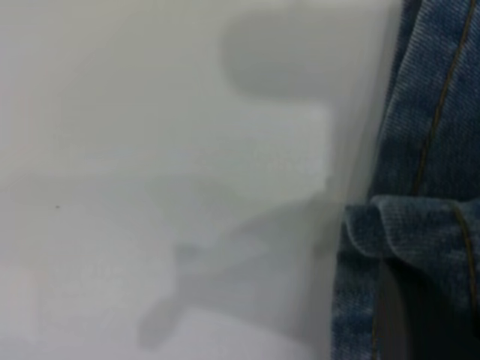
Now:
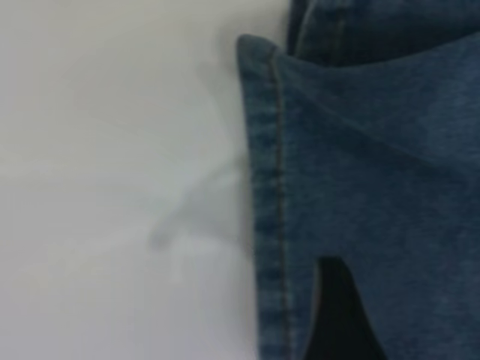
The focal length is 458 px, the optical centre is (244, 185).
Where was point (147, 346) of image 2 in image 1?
out of view
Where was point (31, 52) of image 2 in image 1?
[78, 40]
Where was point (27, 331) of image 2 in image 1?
out of view
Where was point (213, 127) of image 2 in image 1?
[307, 130]
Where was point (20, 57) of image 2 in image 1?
[66, 46]
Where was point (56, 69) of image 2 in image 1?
[109, 60]
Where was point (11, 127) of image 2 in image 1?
[54, 133]
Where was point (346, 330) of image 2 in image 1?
on the gripper
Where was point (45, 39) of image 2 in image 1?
[96, 23]
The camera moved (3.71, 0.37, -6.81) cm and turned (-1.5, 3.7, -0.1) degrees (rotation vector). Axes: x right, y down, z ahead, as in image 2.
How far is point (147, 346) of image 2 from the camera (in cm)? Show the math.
In image 1: out of view, so can't triangulate
Estimated depth ≈ 31.6 cm
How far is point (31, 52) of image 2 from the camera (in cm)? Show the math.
In image 1: (78, 40)
Lens distortion: small
Without the rotation = (78, 40) rotated by (1.5, -3.7, 0.1) degrees = (42, 22)
Parallax in y = 22 - 52 = -30 px
Pixels from centre = 22 - 185 = -163 px
Depth = (focal length × move down - pixels from centre × move ahead) / parallax = (458 × 0.37 - (-163) × (-6.81)) / (-30) = (169.46 - 1110.03) / (-30) = -940.57 / (-30) = 31.4 cm
